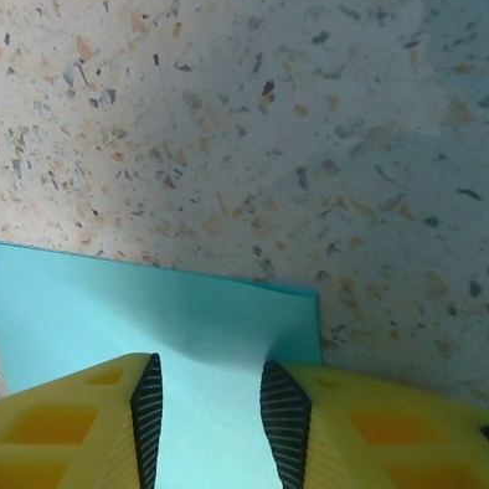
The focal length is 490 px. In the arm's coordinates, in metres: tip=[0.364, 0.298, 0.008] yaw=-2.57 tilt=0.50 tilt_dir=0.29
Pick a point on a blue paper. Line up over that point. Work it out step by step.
Blue paper: at (65, 312)
Going straight down, the gripper lands at: (227, 368)
Error right in the picture: about -0.044 m
Error up in the picture: about 0.001 m
Picture right, in the arm's axes = (cos(yaw), sin(yaw)) = (cos(-2.57), sin(-2.57)) = (-0.841, -0.541)
Picture up, in the arm's axes = (-sin(yaw), cos(yaw)) = (0.541, -0.841)
Move = error right * picture right + error up * picture up = -0.044 * (-0.841, -0.541) + 0.001 * (0.541, -0.841) = (0.038, 0.023) m
Goal = tip + move = (0.364, 0.298) + (0.038, 0.023) = (0.402, 0.321) m
Distance to move = sqrt(0.038^2 + 0.023^2) = 0.044 m
Lined up to begin with (within 0.02 m)? 0.044 >= 0.02, so no
